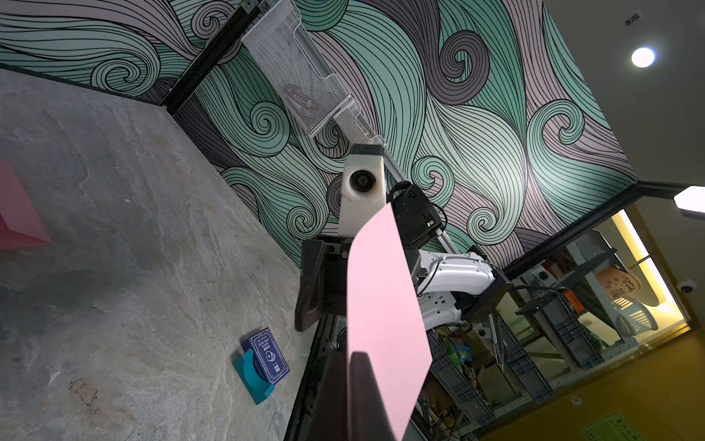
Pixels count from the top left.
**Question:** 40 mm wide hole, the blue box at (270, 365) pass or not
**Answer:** No.

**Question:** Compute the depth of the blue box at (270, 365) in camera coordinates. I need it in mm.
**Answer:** 448 mm.

